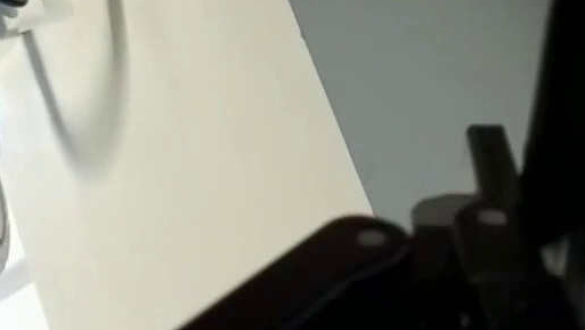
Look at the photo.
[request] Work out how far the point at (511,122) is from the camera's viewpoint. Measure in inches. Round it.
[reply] 32 inches.
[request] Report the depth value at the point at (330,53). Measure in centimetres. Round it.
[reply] 69 centimetres.
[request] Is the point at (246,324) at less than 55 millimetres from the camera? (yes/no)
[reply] No.
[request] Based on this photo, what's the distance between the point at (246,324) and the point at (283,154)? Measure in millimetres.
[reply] 614 millimetres.
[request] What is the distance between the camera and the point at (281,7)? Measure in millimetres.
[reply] 684 millimetres.
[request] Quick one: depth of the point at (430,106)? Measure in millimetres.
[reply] 752 millimetres.
